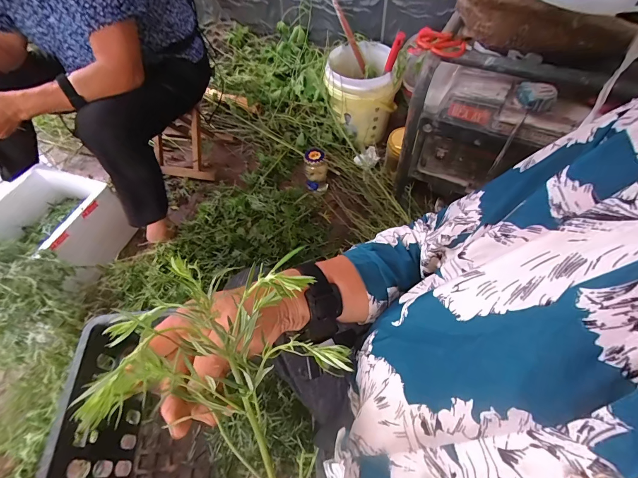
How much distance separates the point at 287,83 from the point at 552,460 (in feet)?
4.495

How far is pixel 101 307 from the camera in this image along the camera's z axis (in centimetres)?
90.2

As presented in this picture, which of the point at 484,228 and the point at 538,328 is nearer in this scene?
the point at 538,328

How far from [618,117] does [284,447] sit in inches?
30.82

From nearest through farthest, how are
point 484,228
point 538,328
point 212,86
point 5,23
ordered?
point 538,328, point 484,228, point 5,23, point 212,86

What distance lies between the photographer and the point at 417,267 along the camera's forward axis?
1.137 ft

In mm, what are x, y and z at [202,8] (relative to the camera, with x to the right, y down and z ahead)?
(-469, -928, 1333)

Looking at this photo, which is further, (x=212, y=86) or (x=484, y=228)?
(x=212, y=86)

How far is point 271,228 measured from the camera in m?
1.017

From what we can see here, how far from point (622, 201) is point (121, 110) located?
86.6cm

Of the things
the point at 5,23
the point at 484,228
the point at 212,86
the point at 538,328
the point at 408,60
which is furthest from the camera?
the point at 212,86

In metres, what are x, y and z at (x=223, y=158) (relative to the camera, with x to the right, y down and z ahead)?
(-0.371, -0.313, 1.292)

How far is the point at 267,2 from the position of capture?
1288mm

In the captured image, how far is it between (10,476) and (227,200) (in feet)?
2.754

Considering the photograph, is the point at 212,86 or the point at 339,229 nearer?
the point at 339,229

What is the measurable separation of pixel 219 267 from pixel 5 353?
1.523 feet

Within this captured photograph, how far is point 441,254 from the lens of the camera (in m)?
0.325

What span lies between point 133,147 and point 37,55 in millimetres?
426

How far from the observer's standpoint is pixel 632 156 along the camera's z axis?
0.180m

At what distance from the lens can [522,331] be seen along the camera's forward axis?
19.7 cm

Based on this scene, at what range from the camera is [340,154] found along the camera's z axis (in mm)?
1234

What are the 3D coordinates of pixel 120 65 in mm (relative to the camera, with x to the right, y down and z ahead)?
(-429, -374, 717)

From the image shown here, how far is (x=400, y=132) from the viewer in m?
1.104
